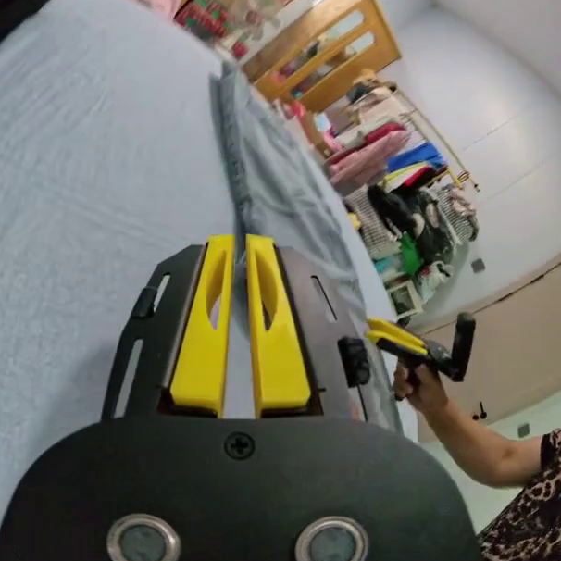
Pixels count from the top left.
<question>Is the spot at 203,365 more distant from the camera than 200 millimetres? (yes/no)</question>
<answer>no</answer>
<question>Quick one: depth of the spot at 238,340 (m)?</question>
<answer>roughly 0.221 metres</answer>
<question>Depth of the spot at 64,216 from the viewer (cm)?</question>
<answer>roughly 10.4 centimetres</answer>
